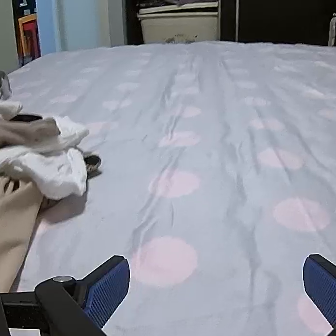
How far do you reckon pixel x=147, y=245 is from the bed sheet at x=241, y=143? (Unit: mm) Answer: Roughly 287 millimetres in a straight line.
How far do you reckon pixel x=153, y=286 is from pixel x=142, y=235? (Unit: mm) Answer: Roughly 78 millimetres in a straight line.
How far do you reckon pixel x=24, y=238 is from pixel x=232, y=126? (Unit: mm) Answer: Roughly 437 millimetres in a straight line.
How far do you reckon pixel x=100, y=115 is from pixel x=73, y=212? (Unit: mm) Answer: Roughly 360 millimetres in a straight line.
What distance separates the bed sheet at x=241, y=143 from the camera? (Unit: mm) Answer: The depth is 600 millimetres.
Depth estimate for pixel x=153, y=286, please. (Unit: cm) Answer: 33.2 centimetres.
